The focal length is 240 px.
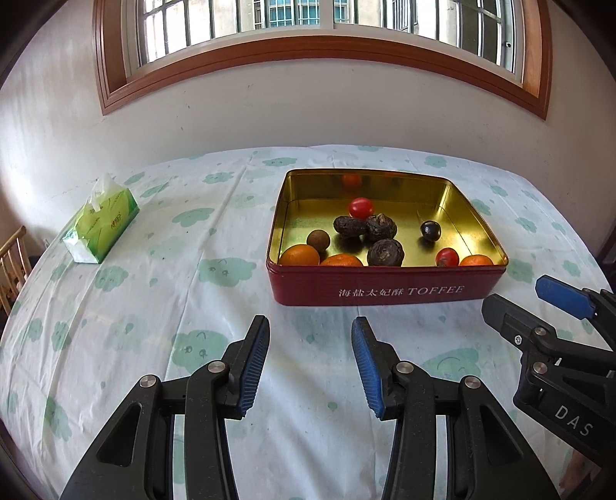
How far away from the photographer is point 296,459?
12.0 centimetres

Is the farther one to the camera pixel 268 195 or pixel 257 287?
pixel 268 195

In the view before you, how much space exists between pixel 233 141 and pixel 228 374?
684 mm

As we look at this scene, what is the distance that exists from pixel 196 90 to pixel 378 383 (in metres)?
0.748

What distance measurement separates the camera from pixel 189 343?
0.184 metres

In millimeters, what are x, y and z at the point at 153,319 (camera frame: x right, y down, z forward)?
(-160, 60, 199)

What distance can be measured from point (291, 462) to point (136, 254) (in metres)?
0.311

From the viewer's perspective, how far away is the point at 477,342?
172mm

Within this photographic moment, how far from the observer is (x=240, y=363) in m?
0.079

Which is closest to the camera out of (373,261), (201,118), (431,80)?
(373,261)

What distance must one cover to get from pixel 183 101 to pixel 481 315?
0.814 metres

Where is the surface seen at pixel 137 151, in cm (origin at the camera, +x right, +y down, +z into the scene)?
(-60.0, -38.0, 59.7)

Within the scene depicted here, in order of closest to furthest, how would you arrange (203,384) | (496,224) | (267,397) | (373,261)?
(203,384) → (267,397) → (373,261) → (496,224)

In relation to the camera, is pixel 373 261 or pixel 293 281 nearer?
pixel 293 281

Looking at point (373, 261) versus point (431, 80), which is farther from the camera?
point (431, 80)

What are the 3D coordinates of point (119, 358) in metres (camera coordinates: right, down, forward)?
(-0.190, 0.098, 0.164)

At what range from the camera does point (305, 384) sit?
161mm

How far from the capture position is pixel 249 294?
22.2 cm

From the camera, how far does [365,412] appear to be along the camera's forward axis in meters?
0.143

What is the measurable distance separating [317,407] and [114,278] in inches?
11.53

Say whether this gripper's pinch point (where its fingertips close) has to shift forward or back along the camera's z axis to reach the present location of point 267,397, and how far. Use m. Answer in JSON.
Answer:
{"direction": "forward", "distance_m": 0.023}

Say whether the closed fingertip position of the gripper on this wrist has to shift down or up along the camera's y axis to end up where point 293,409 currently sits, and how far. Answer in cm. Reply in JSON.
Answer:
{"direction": "down", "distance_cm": 7.3}

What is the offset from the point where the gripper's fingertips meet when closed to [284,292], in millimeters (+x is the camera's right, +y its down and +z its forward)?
(-21, -7, 69)

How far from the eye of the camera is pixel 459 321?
190mm

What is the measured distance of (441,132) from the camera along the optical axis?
541mm

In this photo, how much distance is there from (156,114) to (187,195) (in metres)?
0.451

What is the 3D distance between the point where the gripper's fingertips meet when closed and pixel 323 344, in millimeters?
65
